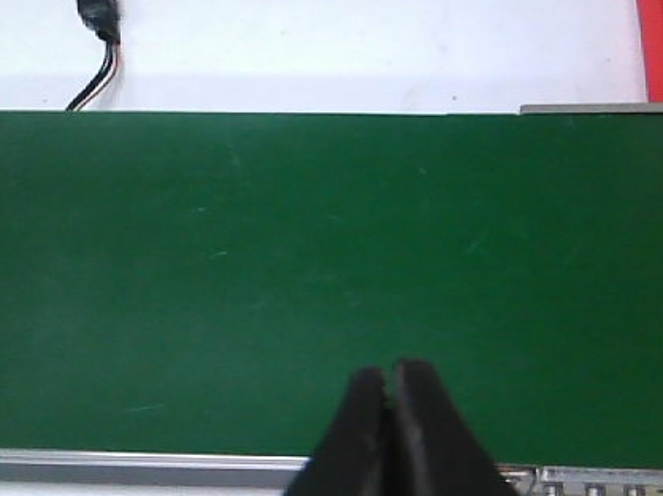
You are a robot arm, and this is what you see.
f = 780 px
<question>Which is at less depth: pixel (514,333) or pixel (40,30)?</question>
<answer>Pixel (514,333)</answer>
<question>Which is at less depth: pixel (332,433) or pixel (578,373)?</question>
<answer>Pixel (332,433)</answer>
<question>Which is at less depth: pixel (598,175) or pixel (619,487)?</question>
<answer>Pixel (619,487)</answer>
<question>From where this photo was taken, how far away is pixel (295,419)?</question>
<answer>11.4 inches</answer>
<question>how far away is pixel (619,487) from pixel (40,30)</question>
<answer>15.7 inches</answer>
